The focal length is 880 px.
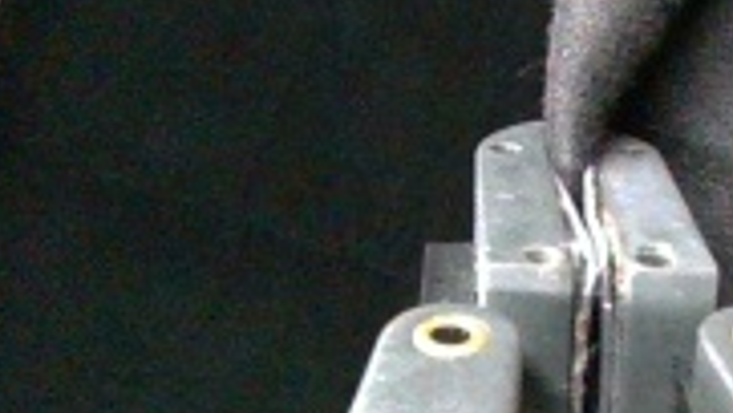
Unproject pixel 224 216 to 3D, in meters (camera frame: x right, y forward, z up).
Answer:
(-0.190, 1.259, -0.012)

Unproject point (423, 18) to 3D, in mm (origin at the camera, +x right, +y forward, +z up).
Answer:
(87, 1296, 281)

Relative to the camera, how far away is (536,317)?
0.09 m

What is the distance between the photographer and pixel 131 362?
1268 mm

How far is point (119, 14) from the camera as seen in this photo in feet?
3.79

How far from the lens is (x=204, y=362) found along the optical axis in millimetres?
1304

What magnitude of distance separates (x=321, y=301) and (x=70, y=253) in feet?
1.16

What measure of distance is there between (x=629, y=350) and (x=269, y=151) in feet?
3.91

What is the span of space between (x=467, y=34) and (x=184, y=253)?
519mm

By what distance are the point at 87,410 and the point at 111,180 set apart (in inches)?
12.55

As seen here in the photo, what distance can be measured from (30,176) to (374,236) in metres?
0.47

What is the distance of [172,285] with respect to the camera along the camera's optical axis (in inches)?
49.56

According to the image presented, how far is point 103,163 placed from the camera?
1.19m

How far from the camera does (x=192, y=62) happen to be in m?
1.20

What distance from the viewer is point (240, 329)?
4.287 feet

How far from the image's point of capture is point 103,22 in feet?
3.77

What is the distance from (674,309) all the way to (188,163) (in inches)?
46.32

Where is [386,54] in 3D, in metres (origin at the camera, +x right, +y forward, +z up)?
(0.033, 1.288, 0.224)
